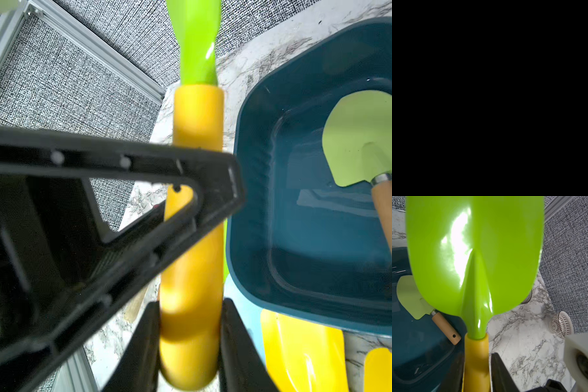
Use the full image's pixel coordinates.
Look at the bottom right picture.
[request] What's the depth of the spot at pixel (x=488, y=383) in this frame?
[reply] approximately 8.2 centimetres
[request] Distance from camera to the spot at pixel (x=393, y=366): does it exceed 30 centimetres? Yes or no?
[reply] no
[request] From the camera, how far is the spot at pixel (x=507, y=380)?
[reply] approximately 6.5 centimetres
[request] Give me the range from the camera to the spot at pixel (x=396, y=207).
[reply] approximately 26.3 centimetres
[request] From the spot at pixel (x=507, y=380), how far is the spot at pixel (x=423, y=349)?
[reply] approximately 22.2 centimetres
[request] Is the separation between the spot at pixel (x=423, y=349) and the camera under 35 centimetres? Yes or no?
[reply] yes
